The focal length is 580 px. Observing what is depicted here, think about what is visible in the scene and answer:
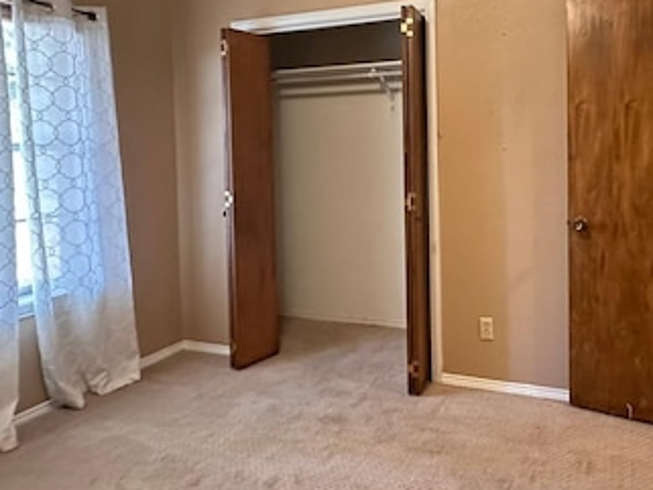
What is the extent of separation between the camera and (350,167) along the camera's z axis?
4.28 metres

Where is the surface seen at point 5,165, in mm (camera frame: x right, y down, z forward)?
(-1382, -379, 2892)

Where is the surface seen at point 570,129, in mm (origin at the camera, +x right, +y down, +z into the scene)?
(1130, -532, 2472)

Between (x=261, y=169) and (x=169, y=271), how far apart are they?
89 cm

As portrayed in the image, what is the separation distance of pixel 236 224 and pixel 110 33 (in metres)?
1.29

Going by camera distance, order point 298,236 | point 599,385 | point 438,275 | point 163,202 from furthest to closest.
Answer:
1. point 298,236
2. point 163,202
3. point 438,275
4. point 599,385

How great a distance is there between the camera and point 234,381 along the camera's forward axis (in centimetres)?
350

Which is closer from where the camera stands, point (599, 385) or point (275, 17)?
point (599, 385)

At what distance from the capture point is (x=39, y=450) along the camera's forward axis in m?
2.92

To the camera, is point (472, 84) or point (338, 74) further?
point (338, 74)

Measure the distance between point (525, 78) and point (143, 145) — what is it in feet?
7.60

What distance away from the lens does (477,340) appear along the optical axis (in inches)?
121

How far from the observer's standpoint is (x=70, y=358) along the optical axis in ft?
11.0

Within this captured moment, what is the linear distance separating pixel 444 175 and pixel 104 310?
1.96 metres

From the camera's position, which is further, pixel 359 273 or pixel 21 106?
pixel 359 273

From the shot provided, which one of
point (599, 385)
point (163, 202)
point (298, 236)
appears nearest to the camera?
point (599, 385)

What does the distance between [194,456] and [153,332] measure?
138 cm

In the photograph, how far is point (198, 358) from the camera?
3939 millimetres

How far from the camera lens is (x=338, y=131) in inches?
168

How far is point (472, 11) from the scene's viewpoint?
277cm

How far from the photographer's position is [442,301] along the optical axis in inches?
123

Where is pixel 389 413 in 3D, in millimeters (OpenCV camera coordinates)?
(330, 799, 2905)

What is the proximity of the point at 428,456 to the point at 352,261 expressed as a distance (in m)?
2.09
